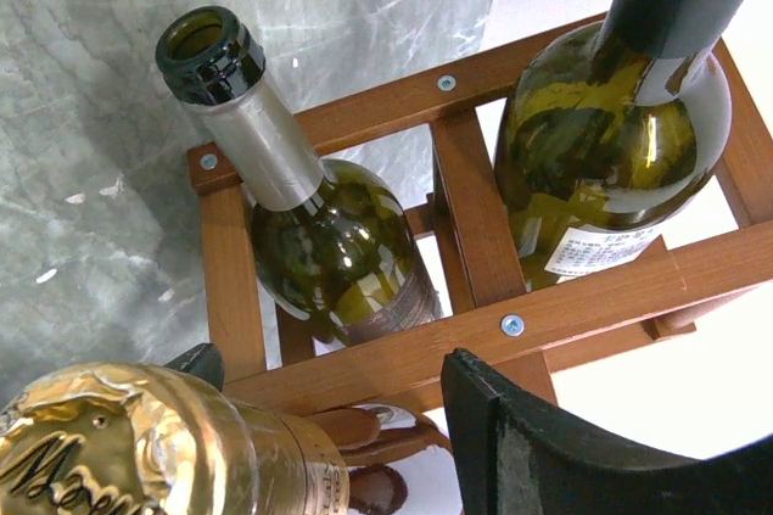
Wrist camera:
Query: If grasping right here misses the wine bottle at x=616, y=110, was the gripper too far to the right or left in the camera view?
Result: Left.
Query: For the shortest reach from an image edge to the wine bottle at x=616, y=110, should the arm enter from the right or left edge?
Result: Right.
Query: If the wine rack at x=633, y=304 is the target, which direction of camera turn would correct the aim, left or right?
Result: Right.
